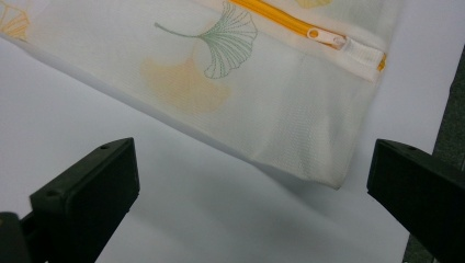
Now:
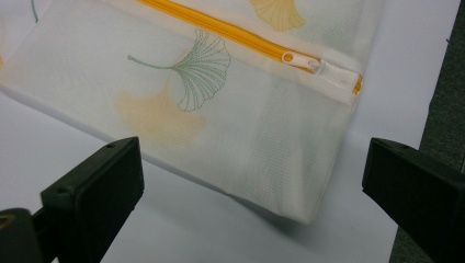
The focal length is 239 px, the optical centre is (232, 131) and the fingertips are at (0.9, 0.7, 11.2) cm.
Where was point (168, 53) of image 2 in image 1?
[195, 22]
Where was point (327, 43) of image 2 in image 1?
[352, 20]
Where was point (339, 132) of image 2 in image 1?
[363, 105]
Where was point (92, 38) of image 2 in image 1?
[120, 4]
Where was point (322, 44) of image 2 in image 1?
[348, 21]
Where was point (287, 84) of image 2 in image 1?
[313, 59]
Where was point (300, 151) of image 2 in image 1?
[325, 121]
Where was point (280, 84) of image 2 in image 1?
[305, 59]
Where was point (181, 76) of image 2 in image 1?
[208, 44]
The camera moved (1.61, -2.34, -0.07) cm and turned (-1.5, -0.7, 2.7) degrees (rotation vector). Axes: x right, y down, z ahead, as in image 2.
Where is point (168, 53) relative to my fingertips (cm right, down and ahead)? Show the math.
In image 1: (195, 22)
Lens distortion: small
Corrected for the turn = (195, 22) rotated by (1.5, 0.7, -2.7) degrees = (192, 16)
Disparity in y = 16 - 53 = -37 px
Pixels from centre = 16 - 131 = -115 px
Depth = (focal length × move down - pixels from centre × move ahead) / disparity = (239 × (-2.34) - (-115) × (-0.07)) / (-37) = (-559.26 - 8.05) / (-37) = -567.31 / (-37) = 15.3 cm
Right of the camera = (x - centre x) × depth / focal length = (168 - 232) × 15.3 / 239 = -4.1 cm
Down from the camera = (y - centre y) × depth / focal length = (53 - 131) × 15.3 / 239 = -5.0 cm
Offset = (right, down, depth) - fingertips = (-4.1, -5.0, 15.3) - (0.9, 0.7, 11.2) = (-5.0, -5.7, 4.1) cm
Between the fingers? no
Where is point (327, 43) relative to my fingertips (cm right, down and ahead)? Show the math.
In image 1: (352, 20)
Lens distortion: small
Corrected for the turn = (352, 20) rotated by (1.5, 0.7, -2.7) degrees = (352, 6)
Disparity in y = 6 - 43 = -37 px
Pixels from centre = 6 - 131 = -125 px
Depth = (focal length × move down - pixels from centre × move ahead) / disparity = (239 × (-2.34) - (-125) × (-0.07)) / (-37) = (-559.26 - 8.75) / (-37) = -568.01 / (-37) = 15.4 cm
Right of the camera = (x - centre x) × depth / focal length = (327 - 232) × 15.4 / 239 = 6.1 cm
Down from the camera = (y - centre y) × depth / focal length = (43 - 131) × 15.4 / 239 = -5.7 cm
Offset = (right, down, depth) - fingertips = (6.1, -5.7, 15.4) - (0.9, 0.7, 11.2) = (5.2, -6.4, 4.2) cm
Between the fingers? no
